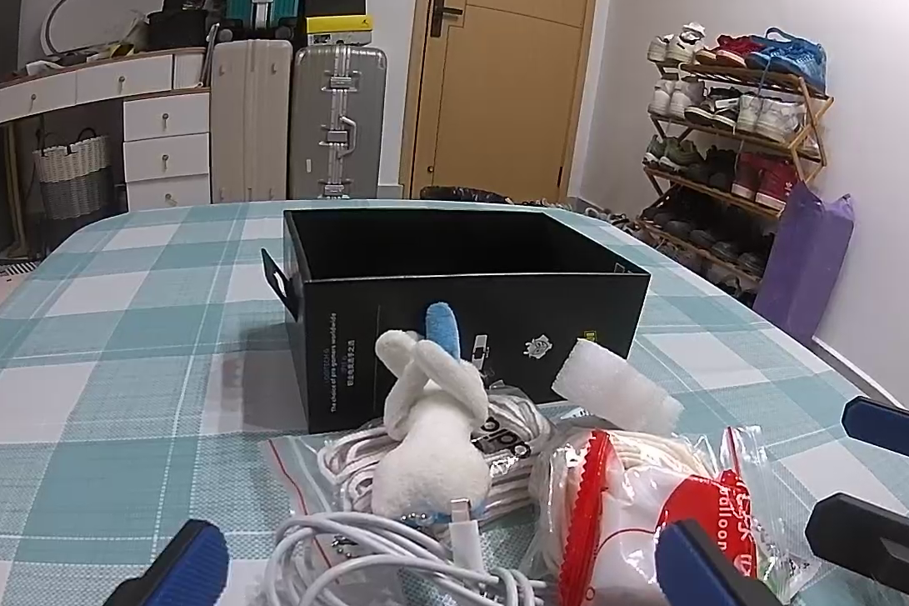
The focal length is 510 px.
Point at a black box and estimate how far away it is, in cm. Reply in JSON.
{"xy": [323, 2], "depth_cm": 145.6}
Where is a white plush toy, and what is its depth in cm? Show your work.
Pixel: (435, 408)
Edges: (384, 410), (488, 409)
Span in the image = √((488 - 384)² + (410 - 409)²) = 104 px
True span ≈ 4.2 cm
Distance from the camera = focal length · true span / span in the image = 510 · 4.2 / 104 = 20.6 cm
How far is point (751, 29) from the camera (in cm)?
123.8
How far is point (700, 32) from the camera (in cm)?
129.3
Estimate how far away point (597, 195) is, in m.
2.263
